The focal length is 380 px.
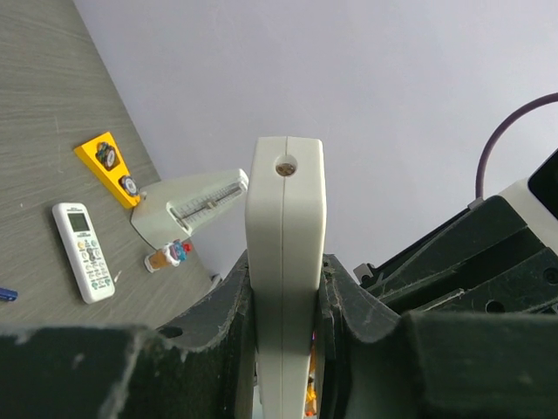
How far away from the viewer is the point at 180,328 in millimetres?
75

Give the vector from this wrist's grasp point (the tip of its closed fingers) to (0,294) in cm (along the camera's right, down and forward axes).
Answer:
(-27.6, 6.4, 22.9)

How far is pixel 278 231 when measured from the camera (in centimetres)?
9.3

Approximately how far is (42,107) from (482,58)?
2.604ft

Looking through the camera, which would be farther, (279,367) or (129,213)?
(129,213)

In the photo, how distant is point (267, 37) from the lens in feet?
2.546

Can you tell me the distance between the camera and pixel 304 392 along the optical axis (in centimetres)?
15.2

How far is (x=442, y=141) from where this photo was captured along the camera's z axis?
0.789 m

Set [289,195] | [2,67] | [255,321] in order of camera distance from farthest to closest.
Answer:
[2,67]
[255,321]
[289,195]

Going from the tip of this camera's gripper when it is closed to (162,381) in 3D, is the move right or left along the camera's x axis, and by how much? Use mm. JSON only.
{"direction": "left", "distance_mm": 18}

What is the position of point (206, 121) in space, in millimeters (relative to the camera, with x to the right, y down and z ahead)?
(-157, -190, 827)

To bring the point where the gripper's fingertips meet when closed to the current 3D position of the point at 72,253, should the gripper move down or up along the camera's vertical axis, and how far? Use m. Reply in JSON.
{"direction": "down", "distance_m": 0.036}

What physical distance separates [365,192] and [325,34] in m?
0.341

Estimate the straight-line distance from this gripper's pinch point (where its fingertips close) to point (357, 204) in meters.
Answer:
0.711

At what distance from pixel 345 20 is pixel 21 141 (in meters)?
0.608

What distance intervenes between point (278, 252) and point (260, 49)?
0.767 m

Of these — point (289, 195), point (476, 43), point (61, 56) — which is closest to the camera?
point (289, 195)

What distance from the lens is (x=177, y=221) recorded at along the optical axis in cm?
66.6

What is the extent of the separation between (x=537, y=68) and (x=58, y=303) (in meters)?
0.925

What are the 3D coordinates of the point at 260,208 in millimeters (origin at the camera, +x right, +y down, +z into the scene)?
(-4, 0, 91)

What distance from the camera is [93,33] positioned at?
79.7 cm

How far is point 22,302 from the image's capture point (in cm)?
40.6

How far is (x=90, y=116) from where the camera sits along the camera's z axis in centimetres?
65.9

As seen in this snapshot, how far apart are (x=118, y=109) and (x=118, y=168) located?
6.91 inches

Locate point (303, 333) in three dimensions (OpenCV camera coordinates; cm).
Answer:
(0.8, 4.0, 12.1)

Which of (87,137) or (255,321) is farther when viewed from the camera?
(87,137)
